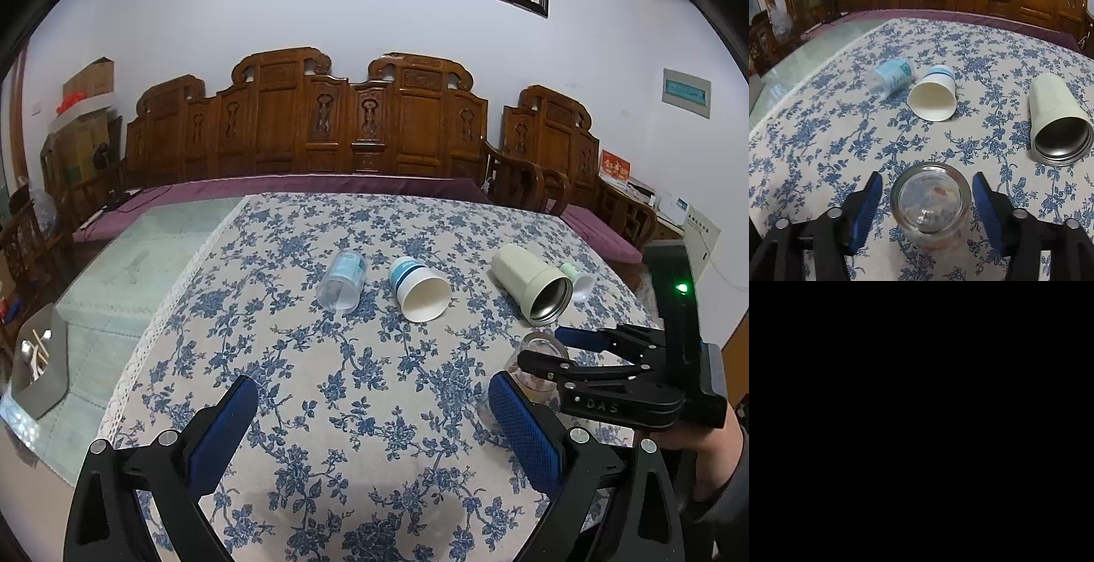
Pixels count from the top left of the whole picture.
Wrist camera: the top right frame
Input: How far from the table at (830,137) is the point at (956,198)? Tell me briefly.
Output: 263mm or so.
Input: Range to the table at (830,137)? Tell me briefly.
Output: I'd estimate 301mm.
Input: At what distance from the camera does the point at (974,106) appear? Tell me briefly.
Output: Looks like 311mm.
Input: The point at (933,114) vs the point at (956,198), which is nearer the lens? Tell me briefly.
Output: The point at (956,198) is closer to the camera.
